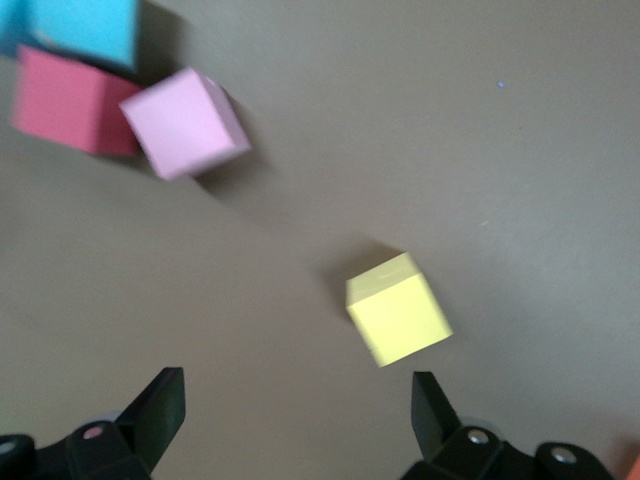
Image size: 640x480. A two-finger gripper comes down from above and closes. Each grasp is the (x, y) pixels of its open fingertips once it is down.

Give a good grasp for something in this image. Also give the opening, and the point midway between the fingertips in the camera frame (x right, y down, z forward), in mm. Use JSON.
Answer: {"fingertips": [[352, 325], [438, 285]], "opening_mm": 81, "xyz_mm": [61, 53, 332]}

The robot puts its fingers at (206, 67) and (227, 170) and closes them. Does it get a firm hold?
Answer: Yes

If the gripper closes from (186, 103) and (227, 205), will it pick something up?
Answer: No

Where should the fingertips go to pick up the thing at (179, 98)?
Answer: [[177, 71], [215, 180]]

